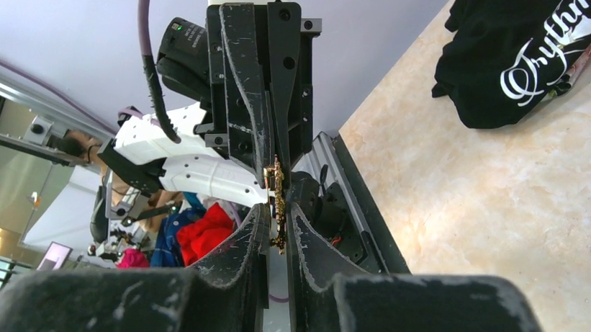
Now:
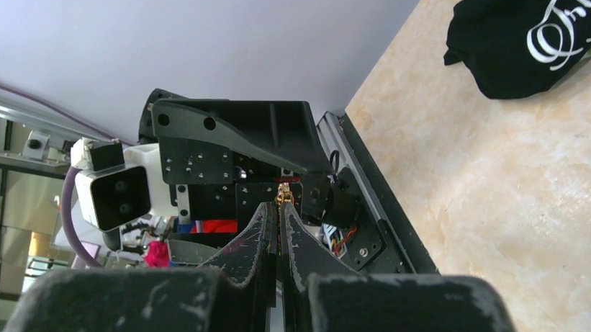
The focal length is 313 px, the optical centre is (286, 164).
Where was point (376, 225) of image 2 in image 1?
[359, 236]
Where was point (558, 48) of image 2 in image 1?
[525, 88]
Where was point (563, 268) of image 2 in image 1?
[519, 274]
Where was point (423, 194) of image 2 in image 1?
[405, 209]
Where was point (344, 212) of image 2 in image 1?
[330, 223]
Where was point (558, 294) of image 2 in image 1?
hidden
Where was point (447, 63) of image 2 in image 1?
[434, 96]
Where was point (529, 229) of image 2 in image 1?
[494, 241]
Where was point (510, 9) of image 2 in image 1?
[488, 52]
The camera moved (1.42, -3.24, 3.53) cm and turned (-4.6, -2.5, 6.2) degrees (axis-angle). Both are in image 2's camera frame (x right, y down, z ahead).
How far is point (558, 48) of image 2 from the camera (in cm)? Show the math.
In image 1: (525, 88)
Lens distortion: small
Without the rotation = (525, 88) rotated by (4.6, 2.5, -6.2) degrees = (543, 30)
Disparity in y = 30 - 48 = -18 px
Pixels from centre = 30 - 164 = -134 px
Depth = (focal length * move down - pixels from centre * move ahead) / disparity = (313 * (-3.24) - (-134) * 3.53) / (-18) = (-1014.12 - (-473.02)) / (-18) = -541.1 / (-18) = 30.1 cm
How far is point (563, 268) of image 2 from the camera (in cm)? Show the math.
In image 1: (519, 274)
Lens distortion: small
Without the rotation = (519, 274) rotated by (4.6, 2.5, -6.2) degrees = (545, 223)
Disparity in y = 223 - 268 = -45 px
Pixels from centre = 223 - 164 = 59 px
Depth = (focal length * move down - pixels from centre * move ahead) / disparity = (313 * (-3.24) - 59 * 3.53) / (-45) = (-1014.12 - 208.27) / (-45) = -1222.39 / (-45) = 27.2 cm
